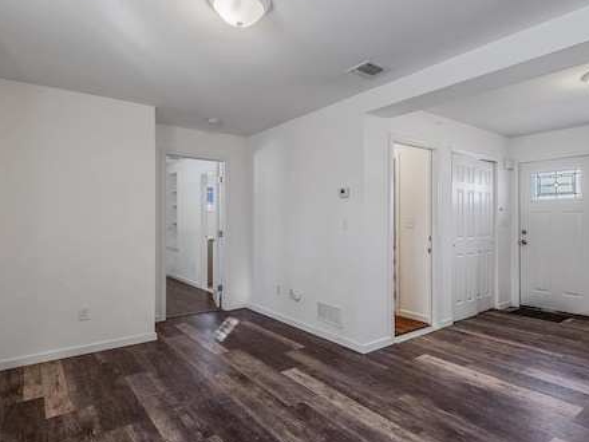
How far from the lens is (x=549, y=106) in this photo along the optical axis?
3.76 meters

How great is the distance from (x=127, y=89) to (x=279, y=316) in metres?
2.94

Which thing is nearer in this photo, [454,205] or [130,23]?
[130,23]

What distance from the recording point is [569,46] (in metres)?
2.00

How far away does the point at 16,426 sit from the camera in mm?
2335

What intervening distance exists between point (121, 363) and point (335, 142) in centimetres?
284

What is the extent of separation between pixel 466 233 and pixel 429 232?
2.20 ft

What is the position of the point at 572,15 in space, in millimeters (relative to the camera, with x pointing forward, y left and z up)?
(1982, -1566, 1156)

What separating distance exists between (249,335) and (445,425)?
2.29m

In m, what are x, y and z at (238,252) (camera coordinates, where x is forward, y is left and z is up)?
(5.17, 0.75, -0.44)

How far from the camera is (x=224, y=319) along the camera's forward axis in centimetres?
467

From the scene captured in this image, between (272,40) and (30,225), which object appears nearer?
(272,40)

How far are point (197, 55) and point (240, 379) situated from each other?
2447mm

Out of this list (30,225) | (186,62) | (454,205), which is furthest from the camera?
(454,205)

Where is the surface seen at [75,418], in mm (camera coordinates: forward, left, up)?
(2404, 1367, -1242)

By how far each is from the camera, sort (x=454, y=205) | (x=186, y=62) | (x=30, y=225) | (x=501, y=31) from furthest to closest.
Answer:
(x=454, y=205), (x=30, y=225), (x=186, y=62), (x=501, y=31)

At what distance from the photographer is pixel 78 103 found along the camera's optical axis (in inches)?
140

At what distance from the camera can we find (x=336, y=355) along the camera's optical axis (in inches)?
132

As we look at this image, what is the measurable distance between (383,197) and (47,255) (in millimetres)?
3109

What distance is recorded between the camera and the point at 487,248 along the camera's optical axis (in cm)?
487

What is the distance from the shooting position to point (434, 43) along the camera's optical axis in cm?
241

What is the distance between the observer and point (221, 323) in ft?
14.7

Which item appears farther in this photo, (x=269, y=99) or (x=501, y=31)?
(x=269, y=99)
